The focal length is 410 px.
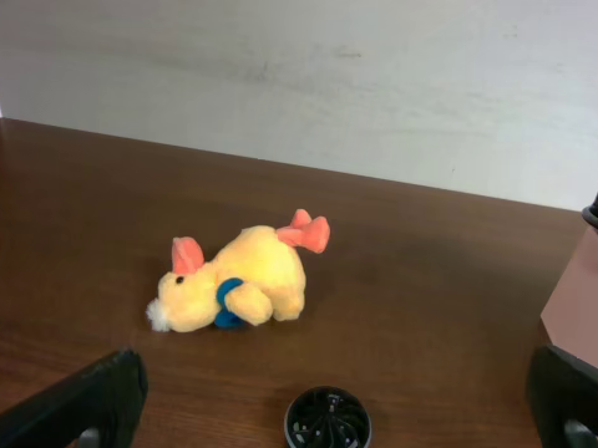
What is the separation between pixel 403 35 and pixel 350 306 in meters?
0.360

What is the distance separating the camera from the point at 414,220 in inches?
19.92

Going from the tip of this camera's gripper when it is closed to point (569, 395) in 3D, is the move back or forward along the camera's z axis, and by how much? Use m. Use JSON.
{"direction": "back", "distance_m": 0.021}

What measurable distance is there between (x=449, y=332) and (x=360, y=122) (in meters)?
0.335

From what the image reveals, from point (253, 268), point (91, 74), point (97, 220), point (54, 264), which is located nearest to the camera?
point (253, 268)

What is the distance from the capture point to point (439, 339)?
33.3 centimetres

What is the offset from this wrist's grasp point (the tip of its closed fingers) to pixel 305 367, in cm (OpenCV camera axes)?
(-0.3, 7.3, 20.5)

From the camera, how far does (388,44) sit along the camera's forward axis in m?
0.516

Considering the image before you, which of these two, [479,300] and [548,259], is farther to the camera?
[548,259]

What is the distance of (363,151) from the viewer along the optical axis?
23.29 inches

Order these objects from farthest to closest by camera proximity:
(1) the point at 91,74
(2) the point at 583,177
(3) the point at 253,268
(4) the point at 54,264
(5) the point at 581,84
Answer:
1. (1) the point at 91,74
2. (2) the point at 583,177
3. (5) the point at 581,84
4. (4) the point at 54,264
5. (3) the point at 253,268

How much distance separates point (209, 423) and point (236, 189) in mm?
325

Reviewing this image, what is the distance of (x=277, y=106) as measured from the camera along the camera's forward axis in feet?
1.908

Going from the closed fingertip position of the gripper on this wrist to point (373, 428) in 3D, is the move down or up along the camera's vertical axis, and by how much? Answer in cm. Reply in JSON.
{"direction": "down", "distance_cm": 10.1}

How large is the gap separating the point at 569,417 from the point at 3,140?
70.8 cm

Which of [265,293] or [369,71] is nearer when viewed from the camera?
[265,293]

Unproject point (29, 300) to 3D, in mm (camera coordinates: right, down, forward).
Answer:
(-211, 60, 339)

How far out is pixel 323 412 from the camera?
24.0cm

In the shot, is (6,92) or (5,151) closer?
(5,151)

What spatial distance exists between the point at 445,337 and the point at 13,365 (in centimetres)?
31.8

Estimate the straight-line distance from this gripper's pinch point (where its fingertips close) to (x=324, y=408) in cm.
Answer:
16.7

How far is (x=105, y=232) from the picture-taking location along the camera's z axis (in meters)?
0.428

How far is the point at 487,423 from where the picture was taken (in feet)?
0.879

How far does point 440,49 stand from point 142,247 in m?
0.429

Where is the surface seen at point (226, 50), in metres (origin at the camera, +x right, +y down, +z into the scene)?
(-0.097, -0.235, 0.558)

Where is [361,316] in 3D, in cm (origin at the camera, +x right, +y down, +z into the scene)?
(5.6, 8.1, 35.0)

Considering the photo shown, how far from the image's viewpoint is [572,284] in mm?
304
